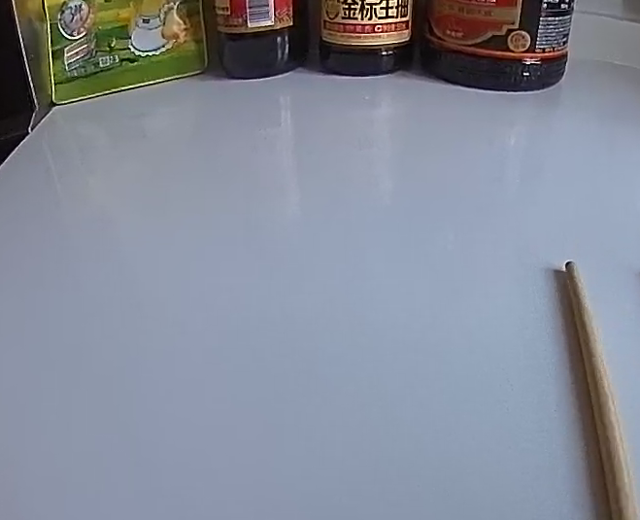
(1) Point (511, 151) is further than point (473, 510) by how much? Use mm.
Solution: 161 millimeters
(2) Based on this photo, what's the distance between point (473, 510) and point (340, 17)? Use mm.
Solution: 333 millimeters
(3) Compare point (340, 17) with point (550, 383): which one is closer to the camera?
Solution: point (550, 383)
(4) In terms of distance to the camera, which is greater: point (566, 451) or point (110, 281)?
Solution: point (110, 281)
